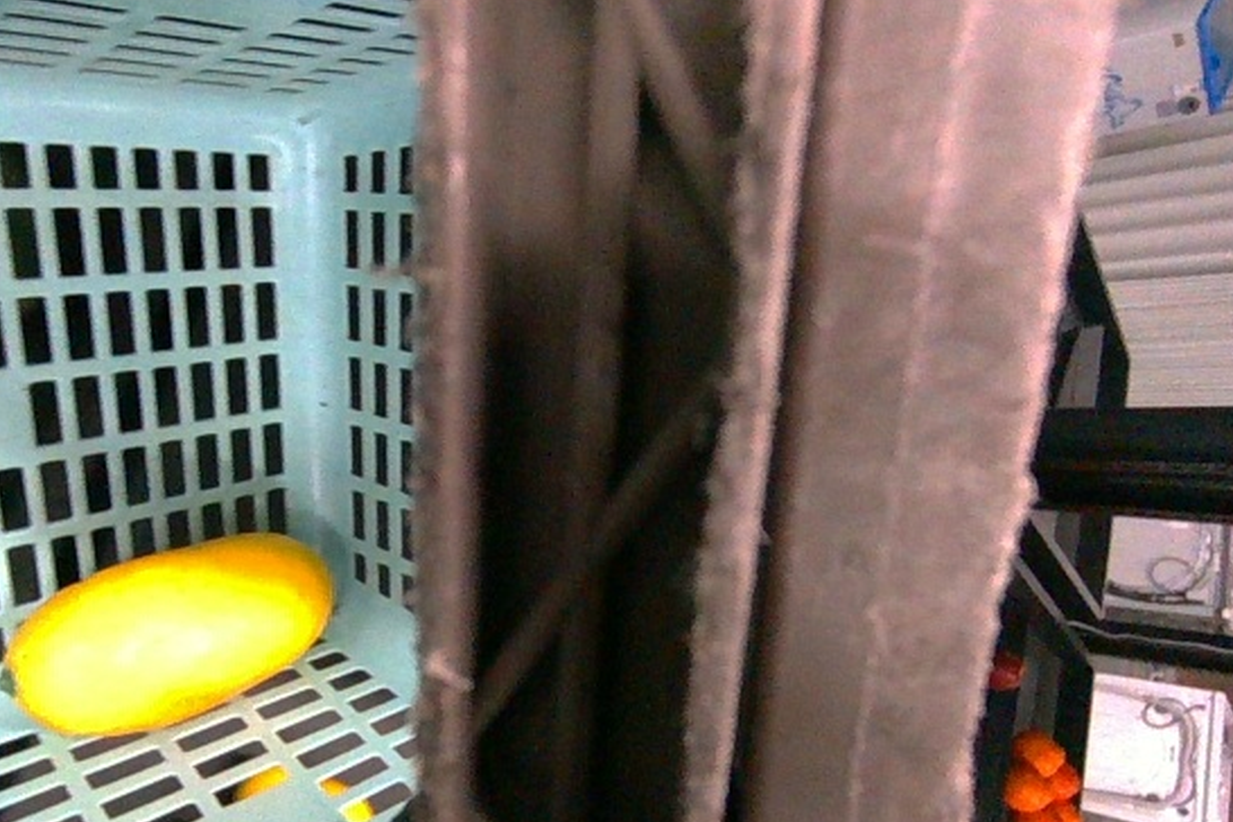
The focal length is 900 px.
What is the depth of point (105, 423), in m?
0.30
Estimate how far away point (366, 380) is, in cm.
32.3
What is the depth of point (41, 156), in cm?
26.7
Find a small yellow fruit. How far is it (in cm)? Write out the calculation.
Pixel: (145, 644)
Endpoints: (15, 688), (330, 583)
Apparent span = √((330 − 15)² + (688 − 583)²) = 332 px
Physical span ≈ 10.6 cm
Distance = focal length × physical span ÷ apparent span = 900 × 10.6 ÷ 332 = 28.7 cm
